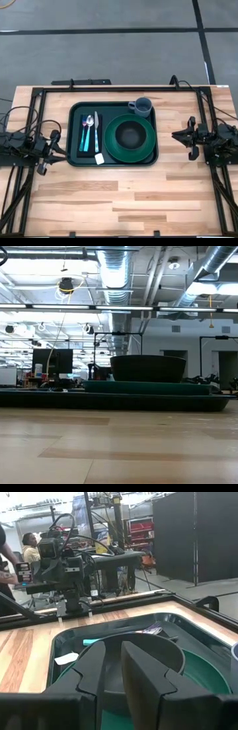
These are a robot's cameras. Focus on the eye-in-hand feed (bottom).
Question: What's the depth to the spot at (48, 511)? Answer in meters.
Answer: 3.761 m

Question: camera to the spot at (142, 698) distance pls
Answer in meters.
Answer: 0.076 m

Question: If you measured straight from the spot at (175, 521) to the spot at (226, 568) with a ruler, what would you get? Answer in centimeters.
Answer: 131.0 cm

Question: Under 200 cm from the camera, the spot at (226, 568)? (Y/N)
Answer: N

